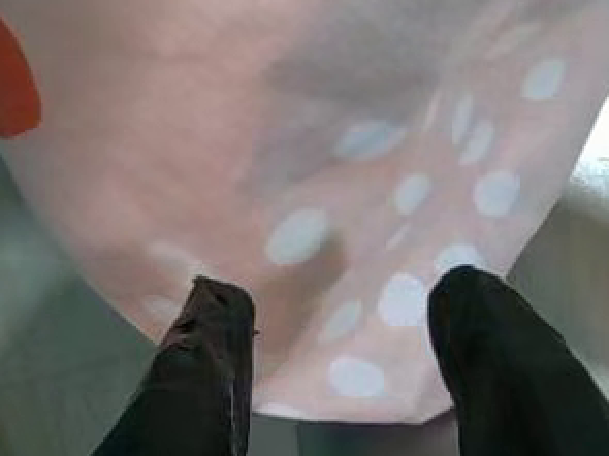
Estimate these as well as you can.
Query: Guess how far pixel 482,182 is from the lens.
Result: 22.4cm
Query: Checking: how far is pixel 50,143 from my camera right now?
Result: 13.7cm
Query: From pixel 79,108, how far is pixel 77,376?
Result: 60.3cm
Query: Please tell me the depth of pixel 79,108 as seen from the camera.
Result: 12.7cm
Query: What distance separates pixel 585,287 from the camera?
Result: 65.5cm
